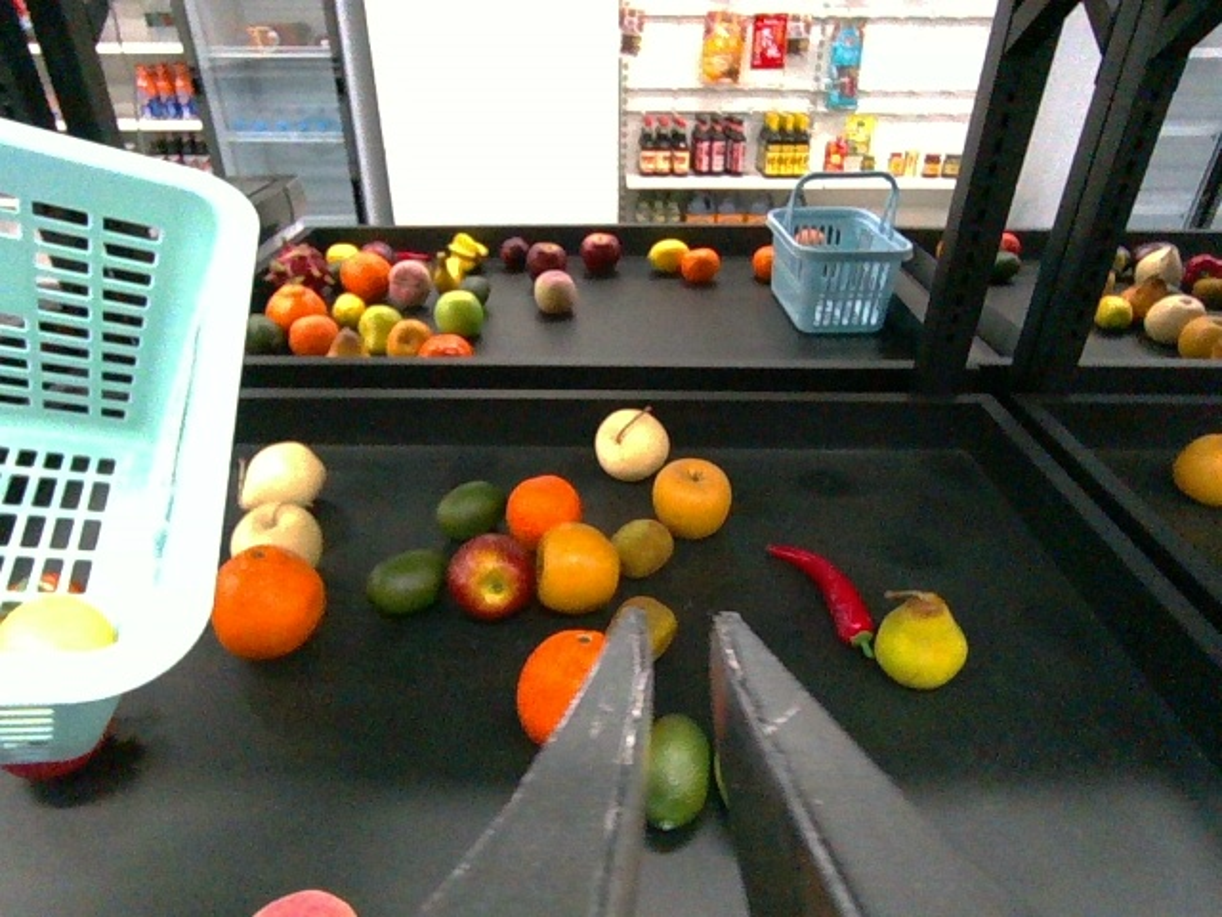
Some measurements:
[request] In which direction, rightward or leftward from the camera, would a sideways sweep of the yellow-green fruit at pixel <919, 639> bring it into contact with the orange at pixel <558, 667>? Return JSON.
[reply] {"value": "leftward"}
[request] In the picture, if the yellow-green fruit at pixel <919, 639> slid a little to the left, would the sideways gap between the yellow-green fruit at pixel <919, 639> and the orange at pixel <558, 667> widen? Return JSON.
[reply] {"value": "no"}
